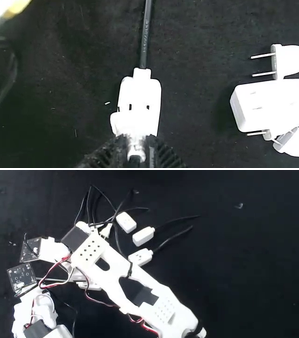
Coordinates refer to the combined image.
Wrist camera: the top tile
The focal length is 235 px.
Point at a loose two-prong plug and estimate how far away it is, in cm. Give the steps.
Position in the image: (290, 60)
Endpoints: (284, 45), (284, 77)
Apparent size = 77 - 45 = 32 px
True size ~ 2.1 cm
Depth = focal length * true size / apparent size = 235 * 2.1 / 32 = 15.4 cm
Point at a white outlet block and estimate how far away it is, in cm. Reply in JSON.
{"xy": [269, 106], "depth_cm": 15.4}
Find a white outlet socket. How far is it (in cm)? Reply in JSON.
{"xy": [139, 104], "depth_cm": 15.4}
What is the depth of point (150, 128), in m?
0.151
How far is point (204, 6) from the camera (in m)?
0.153
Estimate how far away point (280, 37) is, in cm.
16.2
